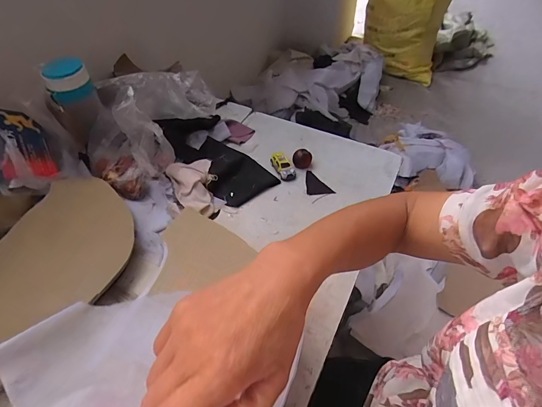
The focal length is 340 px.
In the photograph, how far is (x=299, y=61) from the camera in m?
1.514

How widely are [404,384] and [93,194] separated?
0.495m

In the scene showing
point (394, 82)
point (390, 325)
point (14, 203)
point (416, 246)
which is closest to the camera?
point (416, 246)

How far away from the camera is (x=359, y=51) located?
58.26 inches

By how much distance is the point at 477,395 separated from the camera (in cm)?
23.6

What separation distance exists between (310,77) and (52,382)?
4.232 ft

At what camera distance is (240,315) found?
0.654ft

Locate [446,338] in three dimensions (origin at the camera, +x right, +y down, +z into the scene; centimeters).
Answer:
(14.9, 11.4, 29.1)

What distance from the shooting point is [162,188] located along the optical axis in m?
0.576

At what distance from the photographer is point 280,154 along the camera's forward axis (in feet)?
2.066

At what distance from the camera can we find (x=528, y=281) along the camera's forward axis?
229mm

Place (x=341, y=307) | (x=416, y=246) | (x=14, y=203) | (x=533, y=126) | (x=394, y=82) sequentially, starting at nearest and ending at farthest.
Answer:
(x=416, y=246), (x=341, y=307), (x=14, y=203), (x=533, y=126), (x=394, y=82)

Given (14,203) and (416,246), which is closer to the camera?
(416,246)

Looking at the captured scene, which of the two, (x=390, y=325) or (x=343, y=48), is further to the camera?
(x=343, y=48)

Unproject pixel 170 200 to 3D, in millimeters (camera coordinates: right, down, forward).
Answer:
(-166, -6, 568)

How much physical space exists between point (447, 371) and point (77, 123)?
0.608 metres

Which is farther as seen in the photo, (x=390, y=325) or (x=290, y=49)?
(x=290, y=49)

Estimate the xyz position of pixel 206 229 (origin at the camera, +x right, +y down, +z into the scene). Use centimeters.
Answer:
(-8.5, 3.4, 45.2)

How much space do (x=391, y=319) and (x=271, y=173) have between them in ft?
1.574

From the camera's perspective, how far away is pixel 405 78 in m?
1.664

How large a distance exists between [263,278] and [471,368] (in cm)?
16.2

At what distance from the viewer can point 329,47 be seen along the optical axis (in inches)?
58.17

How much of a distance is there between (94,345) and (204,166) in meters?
0.404
